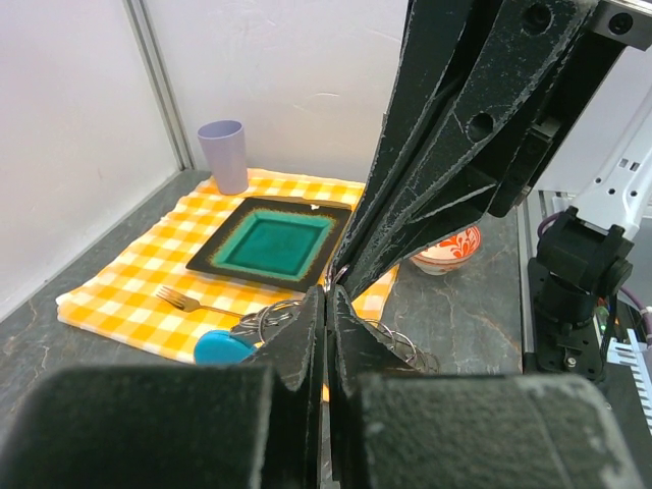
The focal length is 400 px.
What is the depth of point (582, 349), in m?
0.460
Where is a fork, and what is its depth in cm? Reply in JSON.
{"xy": [184, 303], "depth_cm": 56.8}
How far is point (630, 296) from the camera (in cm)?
52.2
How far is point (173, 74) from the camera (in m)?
0.824
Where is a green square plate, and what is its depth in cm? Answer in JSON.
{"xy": [275, 241], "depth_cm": 65.8}
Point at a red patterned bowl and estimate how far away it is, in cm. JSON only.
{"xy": [444, 257], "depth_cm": 59.5}
